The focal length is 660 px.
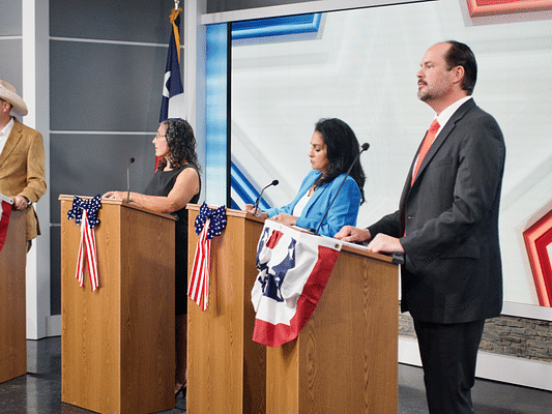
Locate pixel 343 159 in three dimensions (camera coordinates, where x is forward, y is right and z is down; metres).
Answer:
(3.23, 0.33, -0.23)

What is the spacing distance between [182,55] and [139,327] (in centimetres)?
285

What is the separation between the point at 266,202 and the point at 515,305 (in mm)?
2034

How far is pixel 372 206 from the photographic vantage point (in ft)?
15.6

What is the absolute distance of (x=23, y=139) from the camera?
4.27m

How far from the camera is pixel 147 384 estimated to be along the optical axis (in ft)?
11.0

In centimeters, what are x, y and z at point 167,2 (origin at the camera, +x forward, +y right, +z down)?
(543, -90, -169)

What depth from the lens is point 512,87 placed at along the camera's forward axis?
4.20m

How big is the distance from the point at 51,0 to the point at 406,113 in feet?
9.30

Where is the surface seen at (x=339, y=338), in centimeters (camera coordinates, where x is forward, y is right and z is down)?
(215, 21, 43)

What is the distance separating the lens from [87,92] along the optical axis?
17.1 ft

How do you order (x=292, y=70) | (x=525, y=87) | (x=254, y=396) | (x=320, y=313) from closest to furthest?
(x=320, y=313) → (x=254, y=396) → (x=525, y=87) → (x=292, y=70)

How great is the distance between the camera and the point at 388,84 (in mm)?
4644

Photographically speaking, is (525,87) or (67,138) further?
(67,138)

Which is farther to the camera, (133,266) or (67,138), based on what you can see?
(67,138)

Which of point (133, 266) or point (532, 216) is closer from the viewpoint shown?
point (133, 266)

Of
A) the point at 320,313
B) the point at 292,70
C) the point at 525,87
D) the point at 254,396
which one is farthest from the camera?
the point at 292,70

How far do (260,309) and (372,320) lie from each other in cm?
38

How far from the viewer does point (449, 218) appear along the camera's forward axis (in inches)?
82.4

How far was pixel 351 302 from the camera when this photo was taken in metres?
2.17

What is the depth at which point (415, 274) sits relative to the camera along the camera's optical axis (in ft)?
7.22

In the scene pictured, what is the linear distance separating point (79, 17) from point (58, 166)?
1.19 meters

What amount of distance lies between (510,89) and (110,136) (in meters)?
3.04
